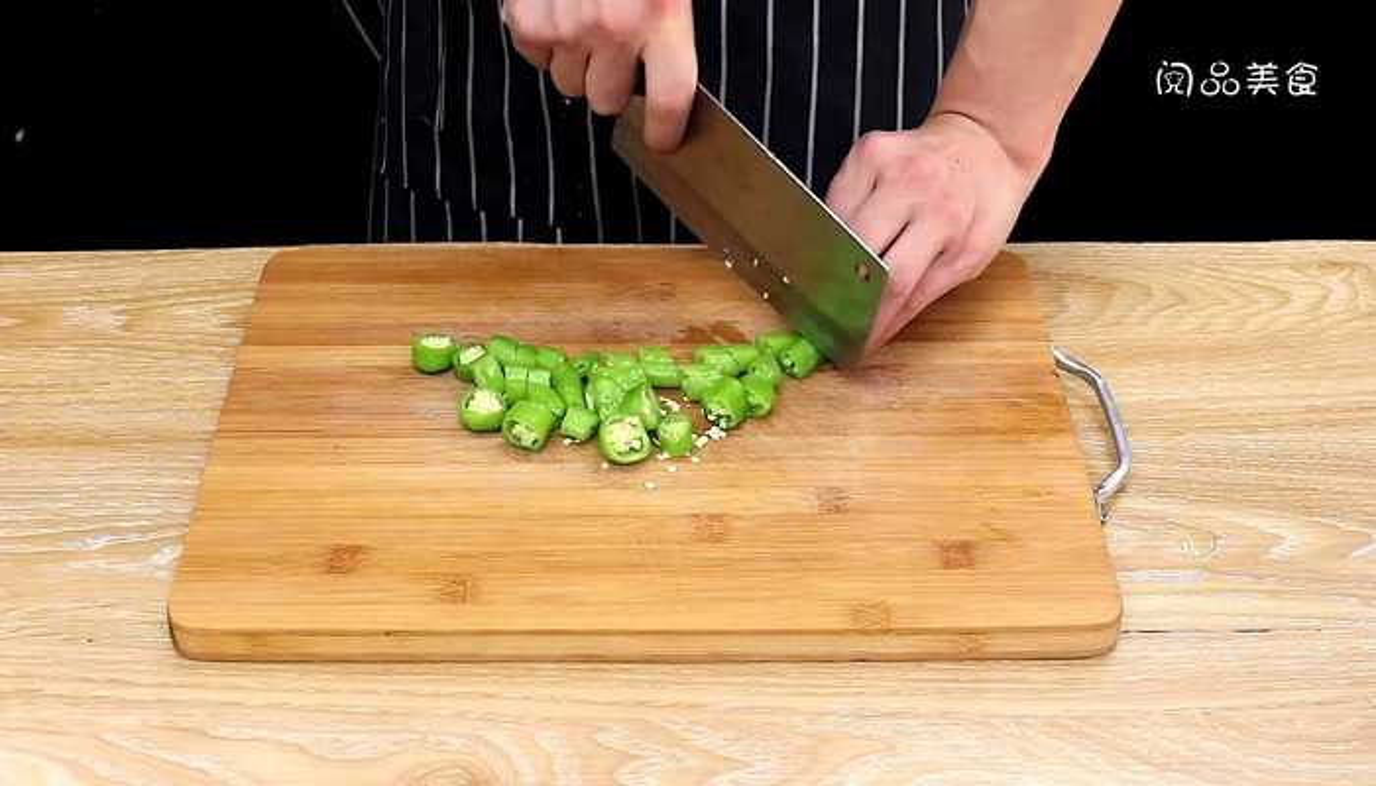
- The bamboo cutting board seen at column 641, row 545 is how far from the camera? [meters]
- 1.095 meters
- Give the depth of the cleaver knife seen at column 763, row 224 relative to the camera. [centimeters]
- 121.2 centimeters
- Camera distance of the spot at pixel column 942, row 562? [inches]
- 42.9 inches
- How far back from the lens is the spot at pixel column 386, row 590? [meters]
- 1.075 meters
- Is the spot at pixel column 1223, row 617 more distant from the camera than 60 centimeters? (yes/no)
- yes
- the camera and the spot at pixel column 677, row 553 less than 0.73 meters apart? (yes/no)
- no
